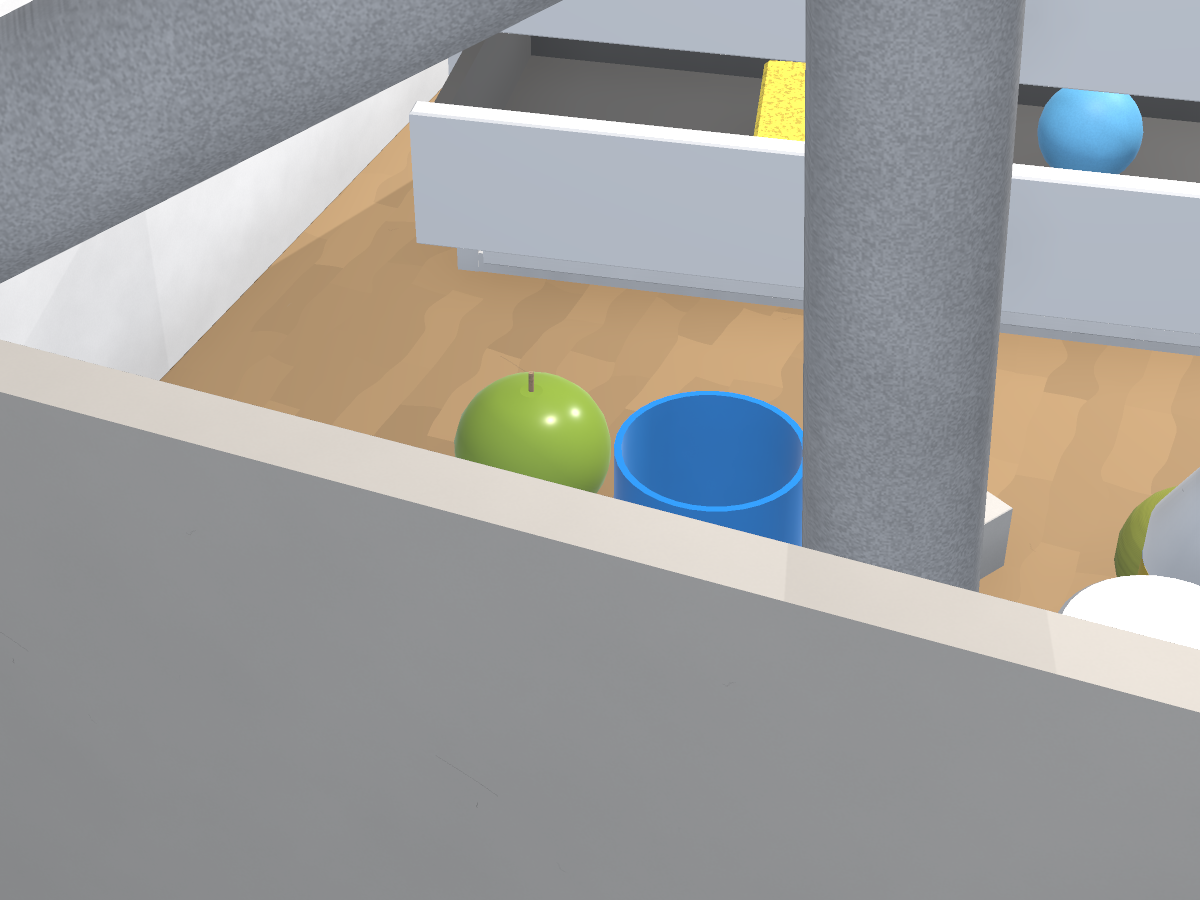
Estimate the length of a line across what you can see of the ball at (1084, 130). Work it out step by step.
Physical size ≈ 4.9 cm
Edge pixels: (1038, 126), (1142, 136)
Apparent size = sqrt((1142 - 1038)^2 + (136 - 126)^2) = 104 px
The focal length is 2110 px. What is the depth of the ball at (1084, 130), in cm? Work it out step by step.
Distance = focal length * physical size / apparent size = 2110 * 4.9 / 104 = 99.4 cm
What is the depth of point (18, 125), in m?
0.457
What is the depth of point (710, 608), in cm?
49.9
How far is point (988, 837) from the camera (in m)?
0.508
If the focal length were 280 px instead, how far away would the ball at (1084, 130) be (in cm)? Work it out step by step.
Distance = focal length * physical size / apparent size = 280 * 4.9 / 104 = 13.2 cm
